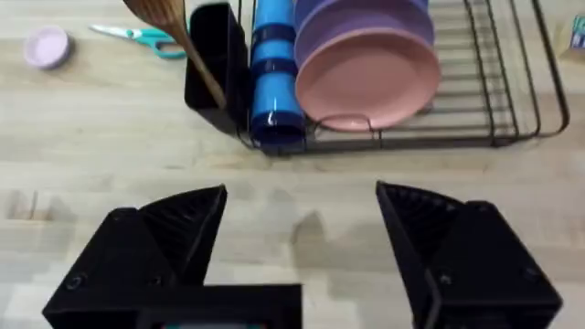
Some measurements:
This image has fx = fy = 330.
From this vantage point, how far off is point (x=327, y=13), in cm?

Roughly 39.4 centimetres.

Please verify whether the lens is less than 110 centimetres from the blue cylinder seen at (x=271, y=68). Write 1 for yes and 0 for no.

1

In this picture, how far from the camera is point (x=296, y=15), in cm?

Roughly 44.0 centimetres.

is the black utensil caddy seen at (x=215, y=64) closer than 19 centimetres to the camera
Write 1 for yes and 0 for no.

0

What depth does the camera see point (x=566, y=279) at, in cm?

Roughly 43.3 centimetres.

